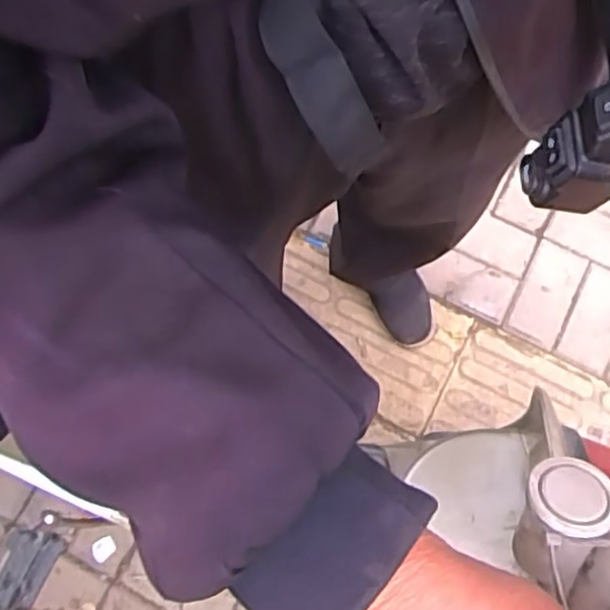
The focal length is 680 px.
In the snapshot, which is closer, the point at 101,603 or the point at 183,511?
the point at 183,511

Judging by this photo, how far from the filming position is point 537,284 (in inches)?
51.44

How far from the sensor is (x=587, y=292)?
51.44 inches

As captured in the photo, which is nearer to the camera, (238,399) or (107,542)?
(238,399)

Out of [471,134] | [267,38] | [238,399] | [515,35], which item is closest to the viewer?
[238,399]

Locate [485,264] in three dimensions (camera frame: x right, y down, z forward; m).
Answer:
(0.347, -0.077, 1.311)

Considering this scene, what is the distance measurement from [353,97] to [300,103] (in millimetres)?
28

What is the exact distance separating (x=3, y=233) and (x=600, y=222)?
1.298 m

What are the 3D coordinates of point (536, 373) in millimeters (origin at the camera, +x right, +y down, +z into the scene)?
(430, 127, 1266)

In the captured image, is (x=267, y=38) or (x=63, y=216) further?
(x=267, y=38)

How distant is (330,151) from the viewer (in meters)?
0.384

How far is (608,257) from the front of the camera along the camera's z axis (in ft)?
4.332

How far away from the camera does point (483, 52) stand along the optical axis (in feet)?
1.211

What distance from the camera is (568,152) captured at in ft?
0.910

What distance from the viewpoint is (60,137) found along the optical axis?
227 millimetres

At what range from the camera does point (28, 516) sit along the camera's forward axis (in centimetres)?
119.2

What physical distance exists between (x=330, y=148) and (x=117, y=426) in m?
0.218

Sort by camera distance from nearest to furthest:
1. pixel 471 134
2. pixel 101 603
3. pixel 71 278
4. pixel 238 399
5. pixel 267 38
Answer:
pixel 238 399, pixel 71 278, pixel 267 38, pixel 471 134, pixel 101 603

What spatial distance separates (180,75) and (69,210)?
158 mm

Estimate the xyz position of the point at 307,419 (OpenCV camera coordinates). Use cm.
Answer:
(0.1, 3.6, 21.3)

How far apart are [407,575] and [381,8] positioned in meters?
0.254

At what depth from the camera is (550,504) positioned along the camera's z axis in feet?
0.858

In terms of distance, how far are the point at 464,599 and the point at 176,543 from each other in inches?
3.61
